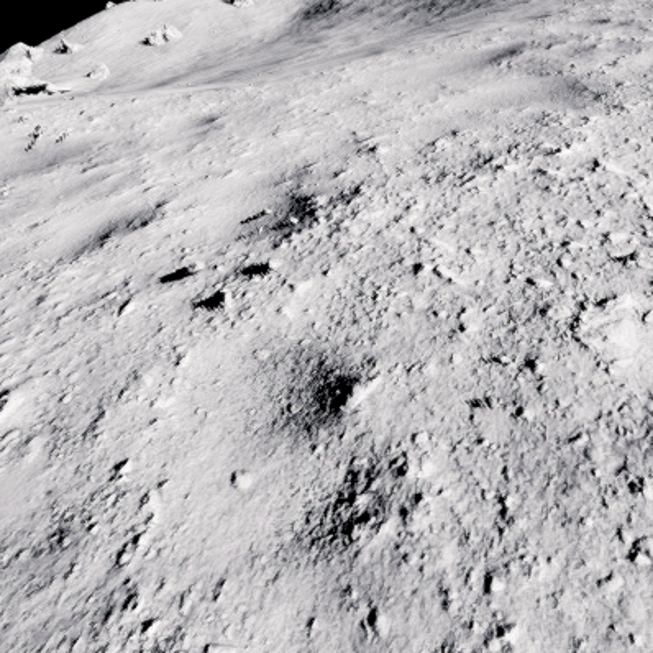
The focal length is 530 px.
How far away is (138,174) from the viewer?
3.87 metres

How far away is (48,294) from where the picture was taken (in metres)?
2.49

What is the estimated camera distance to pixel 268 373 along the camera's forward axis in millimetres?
1628

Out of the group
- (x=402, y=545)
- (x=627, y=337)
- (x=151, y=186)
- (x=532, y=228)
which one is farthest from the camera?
(x=151, y=186)

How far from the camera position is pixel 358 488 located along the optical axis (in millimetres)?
1203

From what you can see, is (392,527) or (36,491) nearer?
(392,527)

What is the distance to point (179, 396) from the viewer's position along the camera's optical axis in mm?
1641

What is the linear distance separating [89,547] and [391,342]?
943 mm

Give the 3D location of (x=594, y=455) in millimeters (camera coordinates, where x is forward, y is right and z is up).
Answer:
(1114, 589, -282)

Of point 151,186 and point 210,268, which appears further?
point 151,186

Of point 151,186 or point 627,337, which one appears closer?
point 627,337

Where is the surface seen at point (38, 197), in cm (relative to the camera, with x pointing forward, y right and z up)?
(394, -207, 94)

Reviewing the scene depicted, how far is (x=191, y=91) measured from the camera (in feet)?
20.0

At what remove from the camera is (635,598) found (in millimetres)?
879

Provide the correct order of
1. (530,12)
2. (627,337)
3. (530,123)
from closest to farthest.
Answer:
(627,337), (530,123), (530,12)

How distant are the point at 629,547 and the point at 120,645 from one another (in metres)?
0.98

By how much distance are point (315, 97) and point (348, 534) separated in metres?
4.45

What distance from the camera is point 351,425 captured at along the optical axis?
136 centimetres

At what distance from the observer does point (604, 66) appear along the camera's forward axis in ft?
11.7

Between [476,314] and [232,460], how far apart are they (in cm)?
84

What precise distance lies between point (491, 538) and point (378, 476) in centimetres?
29

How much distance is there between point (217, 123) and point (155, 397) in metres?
3.68

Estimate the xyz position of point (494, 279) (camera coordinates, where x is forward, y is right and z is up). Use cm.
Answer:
(175, 58, 16)
